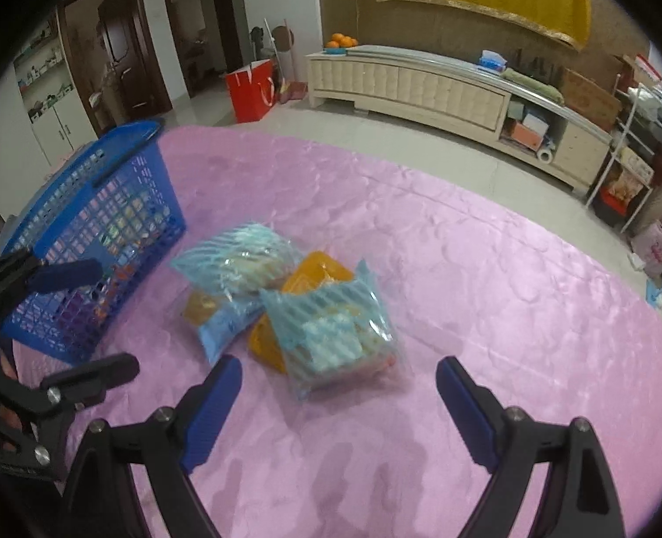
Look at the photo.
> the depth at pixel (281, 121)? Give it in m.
1.416 m
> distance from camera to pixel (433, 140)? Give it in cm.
117.5 cm
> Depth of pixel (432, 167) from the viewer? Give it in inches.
40.9 in
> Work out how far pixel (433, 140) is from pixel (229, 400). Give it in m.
1.408 m
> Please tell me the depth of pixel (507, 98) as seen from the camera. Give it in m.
0.855 m
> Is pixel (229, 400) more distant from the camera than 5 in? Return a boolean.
False
